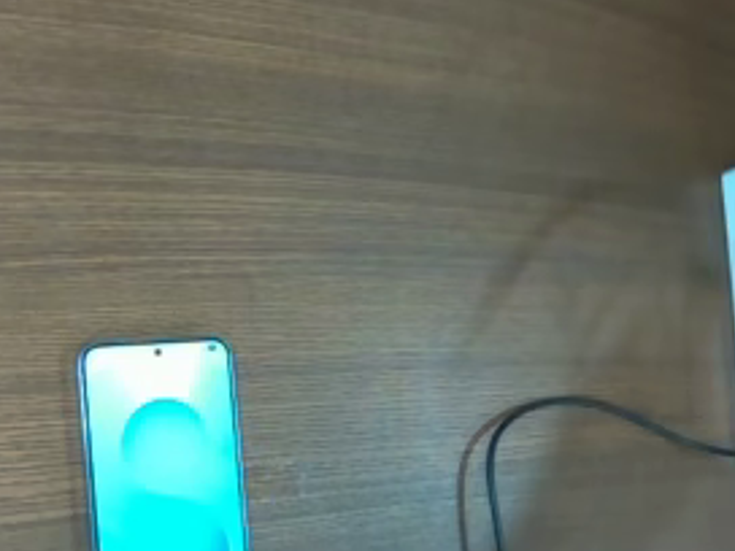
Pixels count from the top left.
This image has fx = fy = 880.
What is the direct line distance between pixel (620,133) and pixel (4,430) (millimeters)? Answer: 417 millimeters
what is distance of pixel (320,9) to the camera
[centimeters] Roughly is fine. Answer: 47 centimeters
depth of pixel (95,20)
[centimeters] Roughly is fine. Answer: 40 centimeters
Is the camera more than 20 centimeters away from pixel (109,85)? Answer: yes
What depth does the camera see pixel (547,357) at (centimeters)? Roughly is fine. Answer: 52 centimeters
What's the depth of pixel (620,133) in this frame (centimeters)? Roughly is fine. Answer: 58 centimeters
